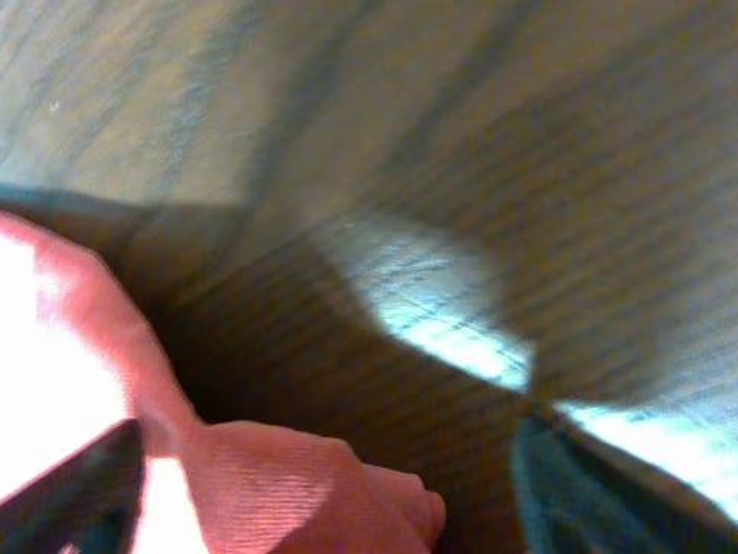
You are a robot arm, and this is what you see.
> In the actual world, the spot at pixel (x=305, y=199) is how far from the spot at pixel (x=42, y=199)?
3.1 inches
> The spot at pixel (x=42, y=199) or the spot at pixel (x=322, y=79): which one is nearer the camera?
the spot at pixel (x=322, y=79)
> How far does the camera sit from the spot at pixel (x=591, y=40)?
3.4 inches
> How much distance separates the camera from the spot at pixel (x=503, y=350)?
4.1 inches
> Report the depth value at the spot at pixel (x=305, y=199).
4.2 inches
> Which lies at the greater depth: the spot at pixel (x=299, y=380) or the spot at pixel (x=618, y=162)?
the spot at pixel (x=299, y=380)
